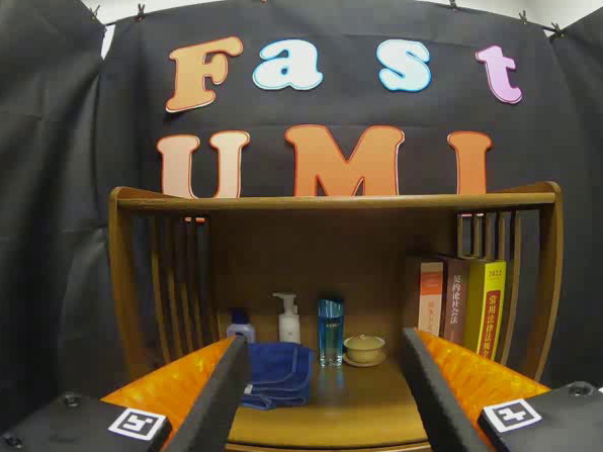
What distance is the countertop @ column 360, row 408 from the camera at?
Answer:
19.3 inches.
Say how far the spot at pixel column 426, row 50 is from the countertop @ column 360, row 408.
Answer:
52.6 inches.
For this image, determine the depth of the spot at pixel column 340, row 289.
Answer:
28.7 inches.
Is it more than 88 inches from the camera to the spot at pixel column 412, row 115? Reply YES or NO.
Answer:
NO.
